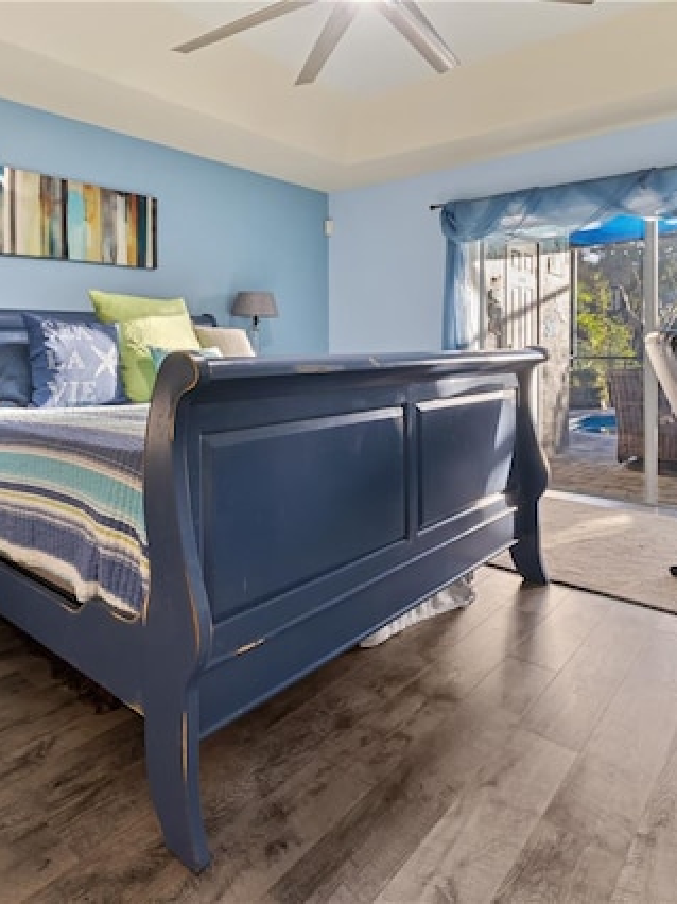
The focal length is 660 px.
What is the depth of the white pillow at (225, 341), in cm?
372.5
